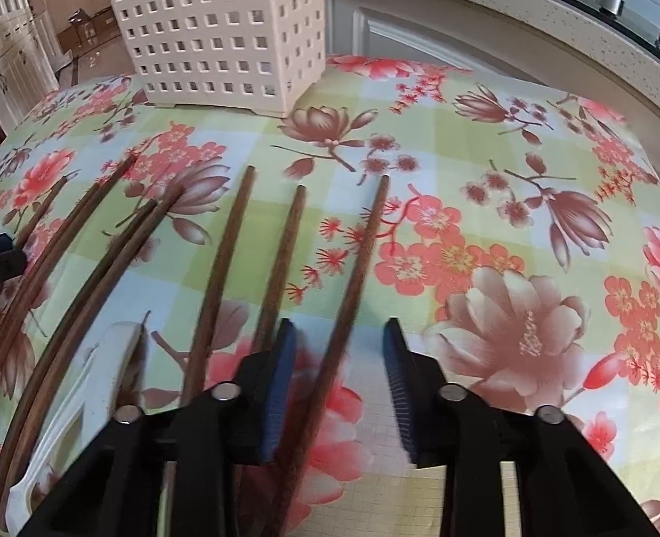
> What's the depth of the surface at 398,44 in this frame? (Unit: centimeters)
41.2
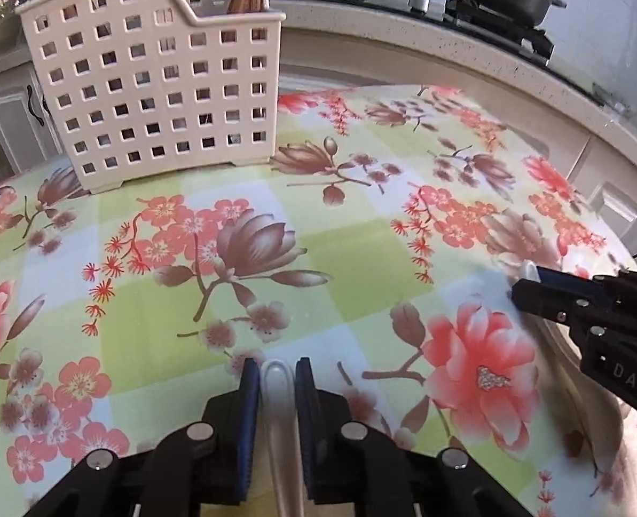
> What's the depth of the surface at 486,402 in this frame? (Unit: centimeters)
13.1
